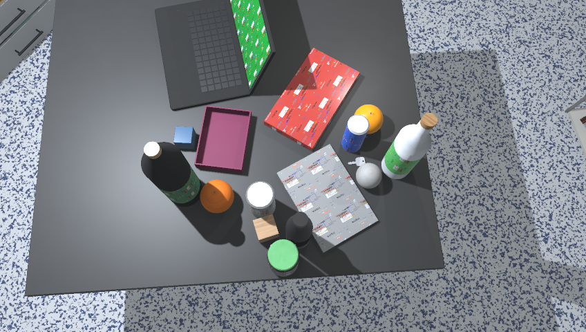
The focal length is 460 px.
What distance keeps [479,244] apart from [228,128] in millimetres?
1292

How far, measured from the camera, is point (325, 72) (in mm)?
1261

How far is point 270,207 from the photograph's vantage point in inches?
42.59

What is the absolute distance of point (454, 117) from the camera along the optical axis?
2.146 m

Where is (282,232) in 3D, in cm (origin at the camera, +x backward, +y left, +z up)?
(-115.2, 2.5, -16.5)

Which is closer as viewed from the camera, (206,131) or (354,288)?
(206,131)

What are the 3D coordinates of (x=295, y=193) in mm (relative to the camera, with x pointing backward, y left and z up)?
(-1173, -6, -69)

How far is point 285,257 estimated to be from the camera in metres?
0.993

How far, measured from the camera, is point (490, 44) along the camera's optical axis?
7.441ft

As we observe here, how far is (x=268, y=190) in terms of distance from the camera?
1.058 metres

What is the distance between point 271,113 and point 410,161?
0.387 m

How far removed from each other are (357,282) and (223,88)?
41.75 inches

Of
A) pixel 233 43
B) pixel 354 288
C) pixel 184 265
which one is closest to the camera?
pixel 184 265

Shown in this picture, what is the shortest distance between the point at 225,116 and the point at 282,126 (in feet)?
0.523

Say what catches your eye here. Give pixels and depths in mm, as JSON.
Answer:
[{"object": "book", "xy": [327, 197], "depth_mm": 1171}, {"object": "ball", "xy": [368, 176], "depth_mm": 1134}, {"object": "box", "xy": [312, 99], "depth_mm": 1235}, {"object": "block", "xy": [184, 137], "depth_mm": 1177}]

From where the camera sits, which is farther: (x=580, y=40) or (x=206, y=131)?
(x=580, y=40)

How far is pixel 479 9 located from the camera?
7.642 ft

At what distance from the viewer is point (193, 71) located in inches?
50.05
